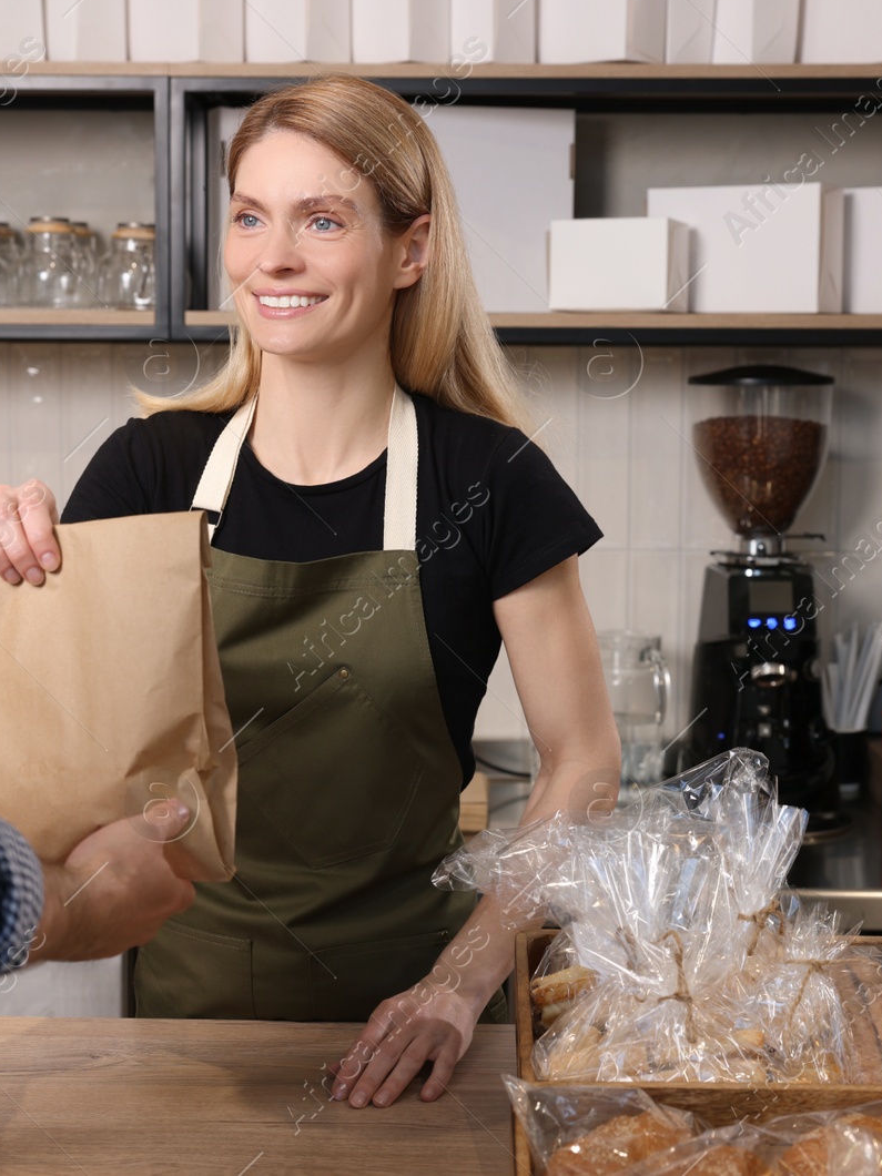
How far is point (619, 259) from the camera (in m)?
2.322
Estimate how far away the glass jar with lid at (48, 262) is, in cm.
244.7
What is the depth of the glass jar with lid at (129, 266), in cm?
243.2
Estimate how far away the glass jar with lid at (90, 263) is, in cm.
249.6
